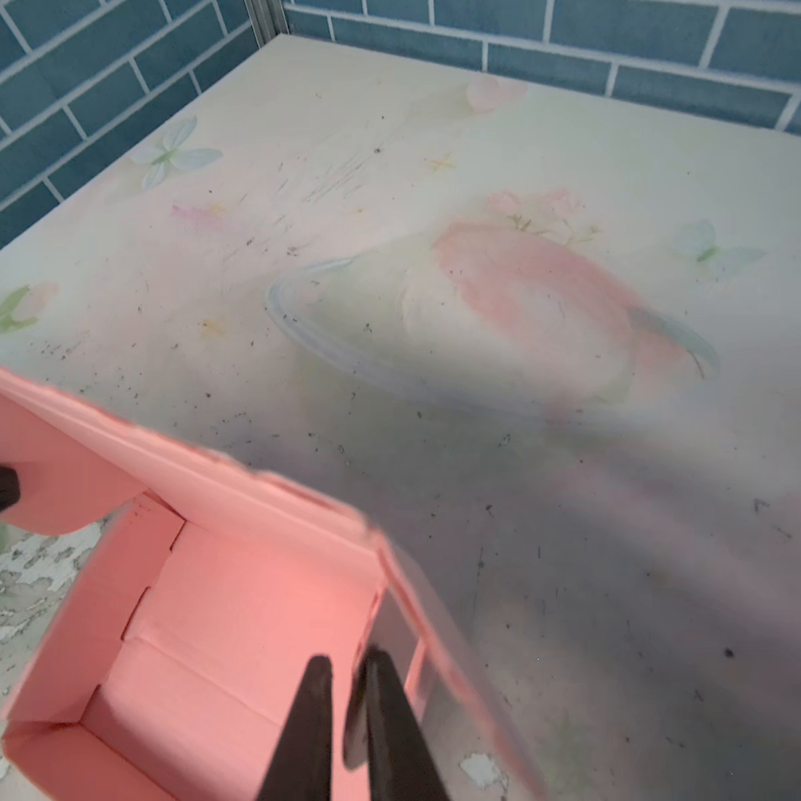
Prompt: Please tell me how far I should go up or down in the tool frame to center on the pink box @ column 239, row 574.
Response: down: 8.2 centimeters

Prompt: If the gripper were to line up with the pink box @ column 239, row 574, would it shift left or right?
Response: left

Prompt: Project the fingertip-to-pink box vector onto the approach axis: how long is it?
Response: 11.1 centimeters

